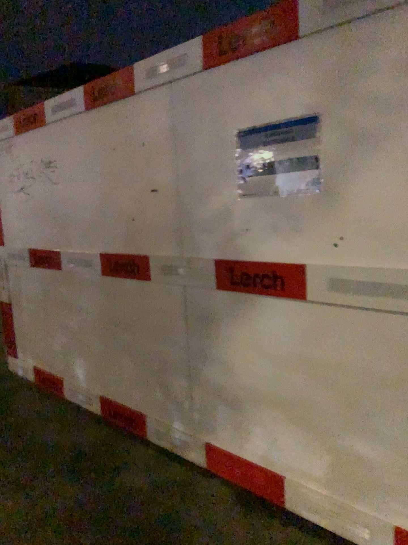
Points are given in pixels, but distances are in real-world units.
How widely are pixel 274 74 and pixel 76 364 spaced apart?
2.45 metres

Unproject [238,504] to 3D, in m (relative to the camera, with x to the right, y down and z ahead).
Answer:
(0.17, 1.13, 2.18)

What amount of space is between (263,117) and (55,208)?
1.90 meters

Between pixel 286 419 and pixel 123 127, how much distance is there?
1758 millimetres

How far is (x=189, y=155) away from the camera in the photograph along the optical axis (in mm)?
2238

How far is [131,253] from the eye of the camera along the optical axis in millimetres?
2674

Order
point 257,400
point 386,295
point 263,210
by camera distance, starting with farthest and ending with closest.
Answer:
point 257,400
point 263,210
point 386,295

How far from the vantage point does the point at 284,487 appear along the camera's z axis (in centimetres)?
208

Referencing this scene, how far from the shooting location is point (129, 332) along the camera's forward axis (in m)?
2.81

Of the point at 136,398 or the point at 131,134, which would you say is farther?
the point at 136,398

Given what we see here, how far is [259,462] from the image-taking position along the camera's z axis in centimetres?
217

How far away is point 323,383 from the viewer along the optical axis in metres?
1.88

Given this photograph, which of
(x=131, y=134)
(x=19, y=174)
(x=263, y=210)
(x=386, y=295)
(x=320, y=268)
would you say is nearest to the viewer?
(x=386, y=295)

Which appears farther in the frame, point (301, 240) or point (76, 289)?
point (76, 289)

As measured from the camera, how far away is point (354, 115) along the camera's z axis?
1615mm

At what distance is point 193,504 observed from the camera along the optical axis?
216cm

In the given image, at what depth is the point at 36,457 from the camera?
2.63m

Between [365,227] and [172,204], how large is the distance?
3.47ft

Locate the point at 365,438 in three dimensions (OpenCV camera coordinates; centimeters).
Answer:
(63, 67, 177)

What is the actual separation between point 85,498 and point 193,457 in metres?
0.59

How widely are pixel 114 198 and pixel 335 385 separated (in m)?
1.63

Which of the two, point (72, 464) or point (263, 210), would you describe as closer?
point (263, 210)

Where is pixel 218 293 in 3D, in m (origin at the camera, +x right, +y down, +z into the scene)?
(0.08, 0.13, 2.20)
